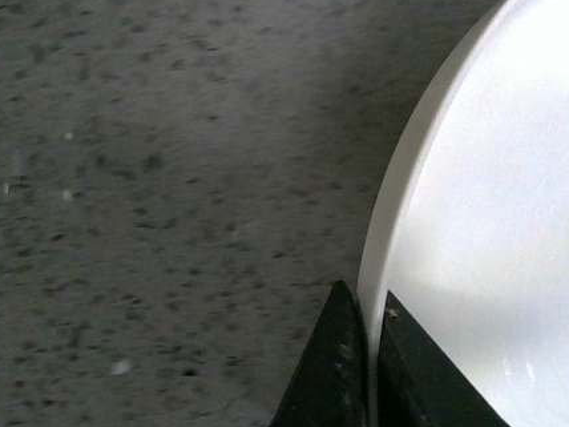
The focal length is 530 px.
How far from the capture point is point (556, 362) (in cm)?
13.2

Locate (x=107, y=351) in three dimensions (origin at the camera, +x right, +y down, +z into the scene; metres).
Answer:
(-0.037, 0.029, 0.113)

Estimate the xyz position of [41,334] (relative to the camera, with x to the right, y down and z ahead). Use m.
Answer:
(-0.049, 0.025, 0.109)

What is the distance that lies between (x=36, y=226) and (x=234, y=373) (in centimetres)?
5.4

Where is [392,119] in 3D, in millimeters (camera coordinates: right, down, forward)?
(27, -24, 132)

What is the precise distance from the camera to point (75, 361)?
0.11m

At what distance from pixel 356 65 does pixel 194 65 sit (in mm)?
40

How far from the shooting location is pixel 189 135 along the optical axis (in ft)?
0.39

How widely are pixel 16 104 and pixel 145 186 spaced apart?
0.097 ft

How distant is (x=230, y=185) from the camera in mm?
121

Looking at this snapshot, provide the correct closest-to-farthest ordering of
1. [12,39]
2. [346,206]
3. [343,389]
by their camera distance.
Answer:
1. [343,389]
2. [12,39]
3. [346,206]

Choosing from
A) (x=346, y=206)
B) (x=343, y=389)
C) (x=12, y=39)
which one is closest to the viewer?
(x=343, y=389)

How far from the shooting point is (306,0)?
125mm

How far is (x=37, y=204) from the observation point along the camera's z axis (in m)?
0.11

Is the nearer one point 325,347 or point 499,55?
point 325,347

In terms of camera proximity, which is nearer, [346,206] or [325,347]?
[325,347]

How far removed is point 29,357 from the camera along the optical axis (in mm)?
109

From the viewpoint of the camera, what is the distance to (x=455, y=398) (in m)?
0.07

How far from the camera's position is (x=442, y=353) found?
0.08 metres

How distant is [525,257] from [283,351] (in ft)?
0.20

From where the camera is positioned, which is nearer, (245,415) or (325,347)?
(325,347)

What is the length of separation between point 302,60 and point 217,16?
0.02 m

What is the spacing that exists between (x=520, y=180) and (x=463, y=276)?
0.090 ft
